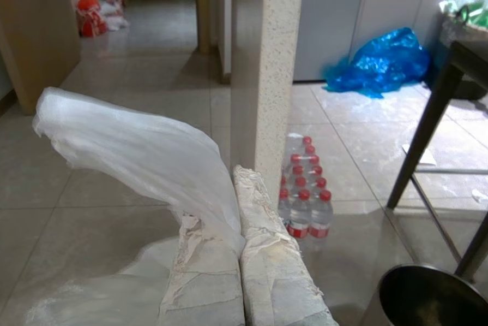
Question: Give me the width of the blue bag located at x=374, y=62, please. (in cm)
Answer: 31.7 cm

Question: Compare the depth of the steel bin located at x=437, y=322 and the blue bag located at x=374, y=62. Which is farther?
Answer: The blue bag

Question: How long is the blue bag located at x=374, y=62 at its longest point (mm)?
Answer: 631 mm

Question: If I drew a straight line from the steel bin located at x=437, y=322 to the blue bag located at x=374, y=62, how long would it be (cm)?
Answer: 178.7 cm

